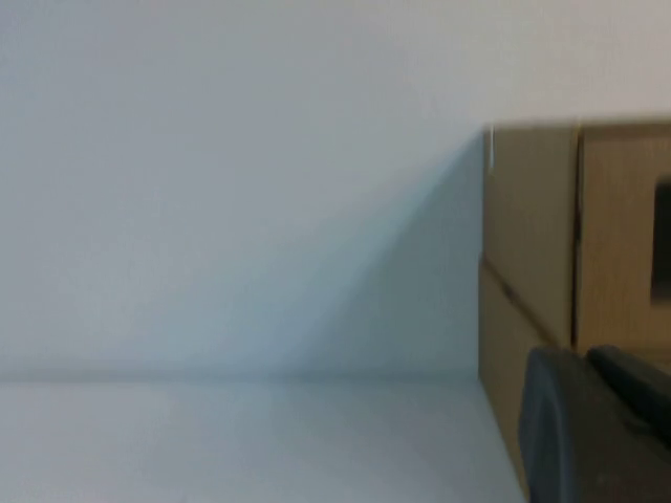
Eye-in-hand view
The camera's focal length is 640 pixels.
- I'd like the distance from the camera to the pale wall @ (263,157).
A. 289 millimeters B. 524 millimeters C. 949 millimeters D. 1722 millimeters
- B
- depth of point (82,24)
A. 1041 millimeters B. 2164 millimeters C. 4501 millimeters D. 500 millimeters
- D
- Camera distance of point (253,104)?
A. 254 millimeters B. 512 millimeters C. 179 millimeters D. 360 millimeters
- B
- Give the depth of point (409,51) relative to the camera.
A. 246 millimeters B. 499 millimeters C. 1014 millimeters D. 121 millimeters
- B
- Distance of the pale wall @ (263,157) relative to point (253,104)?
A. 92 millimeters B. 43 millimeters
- B
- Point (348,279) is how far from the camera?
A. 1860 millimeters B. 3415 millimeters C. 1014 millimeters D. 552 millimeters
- D
